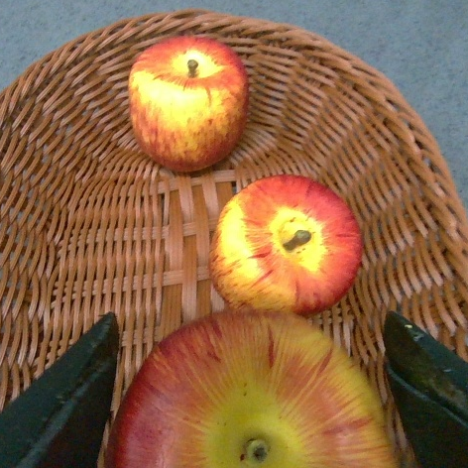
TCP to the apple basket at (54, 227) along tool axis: 121 millimeters.
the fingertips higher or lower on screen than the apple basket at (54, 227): Lower.
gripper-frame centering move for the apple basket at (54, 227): 97 millimeters left, 40 millimeters down.
